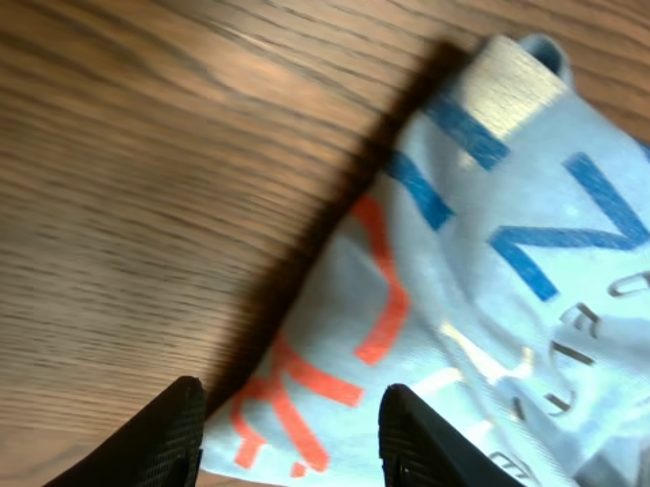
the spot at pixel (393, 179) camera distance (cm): 12.5
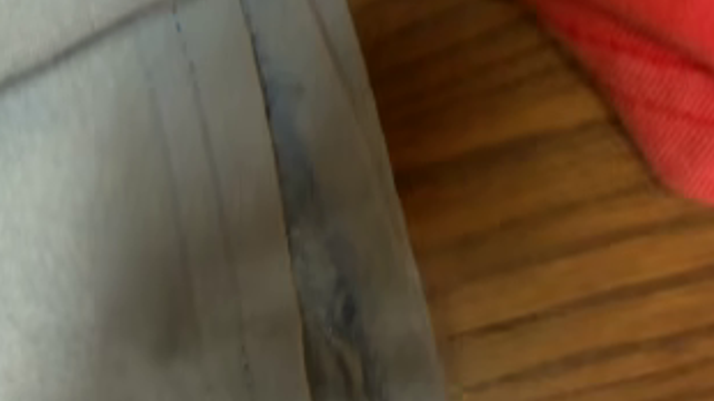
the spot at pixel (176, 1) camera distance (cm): 10.3
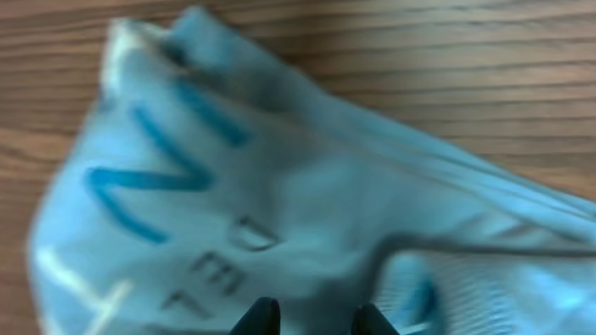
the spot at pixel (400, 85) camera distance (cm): 14.4
